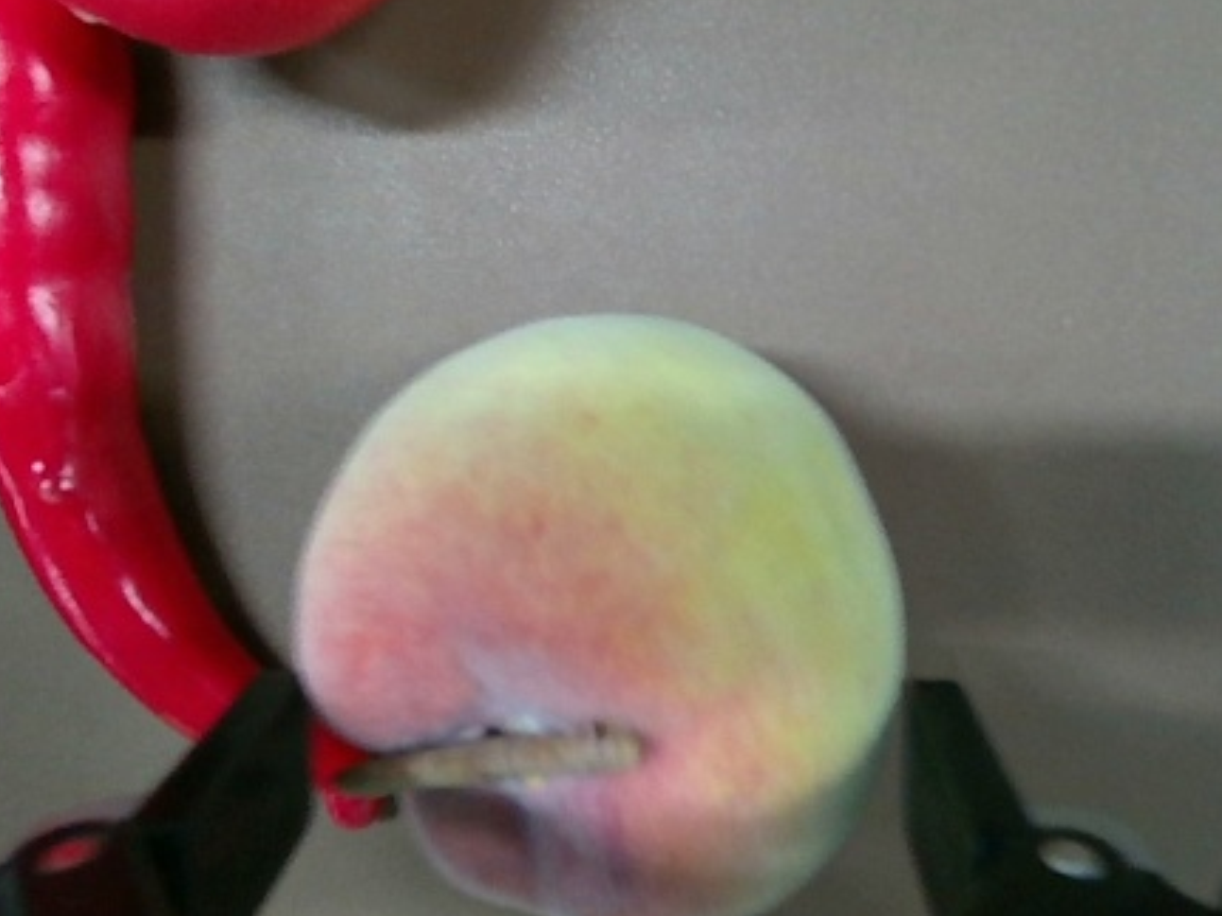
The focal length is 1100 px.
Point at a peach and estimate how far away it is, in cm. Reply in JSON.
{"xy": [602, 526], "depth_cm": 11.7}
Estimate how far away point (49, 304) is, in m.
0.176
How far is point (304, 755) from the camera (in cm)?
14.5
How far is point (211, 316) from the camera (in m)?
0.198
